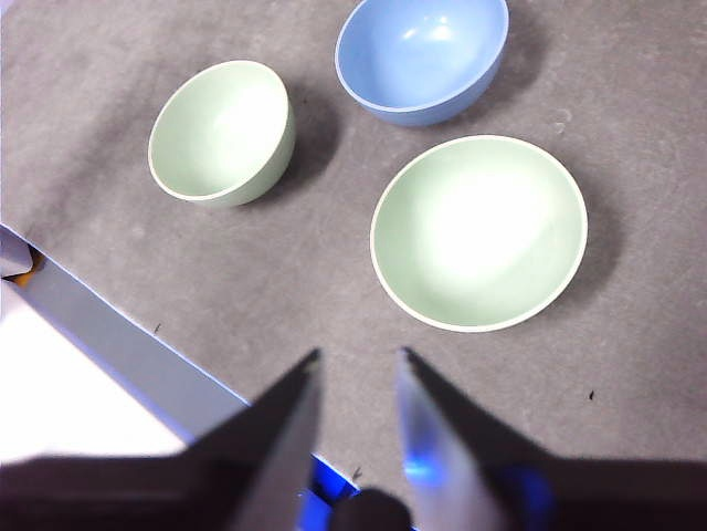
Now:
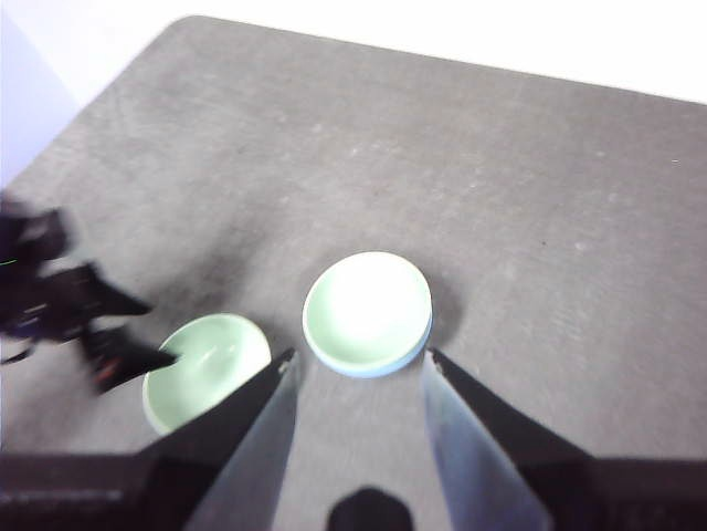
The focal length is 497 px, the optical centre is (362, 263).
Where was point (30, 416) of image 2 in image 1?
[56, 197]
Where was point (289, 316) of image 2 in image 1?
[323, 76]
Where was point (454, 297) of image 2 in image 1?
[543, 26]
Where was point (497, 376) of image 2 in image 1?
[598, 118]
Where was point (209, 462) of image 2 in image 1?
on the gripper
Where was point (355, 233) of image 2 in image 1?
out of view
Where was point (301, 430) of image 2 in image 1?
[335, 199]
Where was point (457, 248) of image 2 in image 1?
out of view
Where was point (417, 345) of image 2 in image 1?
[481, 64]
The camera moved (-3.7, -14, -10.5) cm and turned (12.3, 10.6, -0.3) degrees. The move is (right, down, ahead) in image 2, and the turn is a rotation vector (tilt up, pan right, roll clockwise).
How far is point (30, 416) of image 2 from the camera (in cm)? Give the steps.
Match in image 1: (56, 197)
Lens distortion: small
With the camera's turn undone = (56, 197) rotated by (-12.3, -10.6, 0.3) degrees = (-86, 301)
Parallax in x = -86 - 30 = -116 px
Pixels from centre = -86 - 362 = -448 px
Depth = (focal length × move right - pixels from centre × move ahead) / parallax = (497 × (-3.7) - (-448) × (-10.5)) / (-116) = (-1838.9 - 4704) / (-116) = -6542.9 / (-116) = 56.4 cm
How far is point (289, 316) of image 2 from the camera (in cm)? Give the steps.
Match in image 1: (323, 76)
Lens distortion: small
With the camera's turn undone = (323, 76) rotated by (-12.3, -10.6, 0.3) degrees = (233, 186)
Parallax in y = 186 - 316 = -130 px
Pixels from centre = 186 - 263 = -77 px
Depth = (focal length × move down - pixels from centre × move ahead) / parallax = (497 × (-14) - (-77) × (-10.5)) / (-130) = (-6958 - 808.5) / (-130) = -7766.5 / (-130) = 59.7 cm
